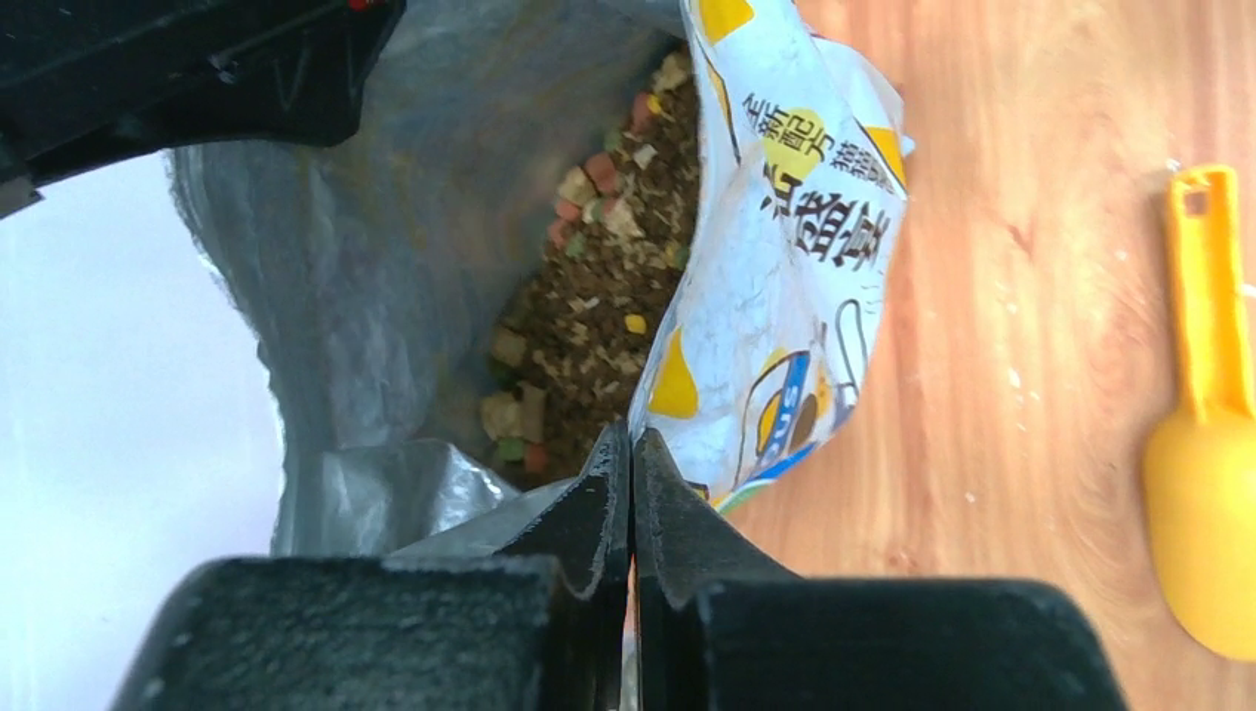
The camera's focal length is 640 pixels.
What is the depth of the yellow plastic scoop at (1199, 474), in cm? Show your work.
Physical size ≈ 22.6 cm
Endpoints: (1199, 168), (1199, 642)
Apparent size = 642 - 168 = 474 px
Depth = focal length · physical size / apparent size = 640 · 22.6 / 474 = 30.5 cm
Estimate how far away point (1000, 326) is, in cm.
34.9
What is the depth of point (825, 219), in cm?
20.7
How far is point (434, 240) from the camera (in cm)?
26.1
